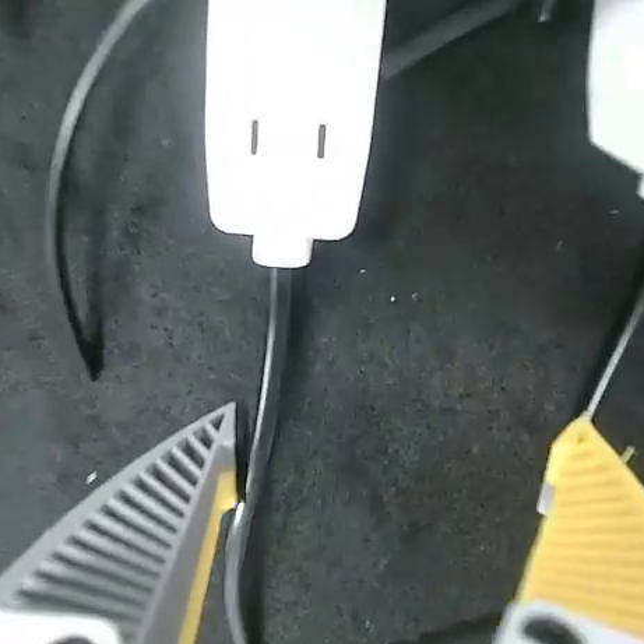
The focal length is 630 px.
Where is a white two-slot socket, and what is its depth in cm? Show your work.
Position in the image: (294, 63)
Endpoints: (206, 130), (371, 134)
Span in pixels = sqrt((371 - 206)^2 + (134 - 130)^2) = 165 px
True span: about 3.0 cm
Depth = focal length * true span / span in pixels = 630 * 3.0 / 165 = 11.5 cm
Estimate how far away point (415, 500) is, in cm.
16.2
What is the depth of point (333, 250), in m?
0.142
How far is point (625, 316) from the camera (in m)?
0.142
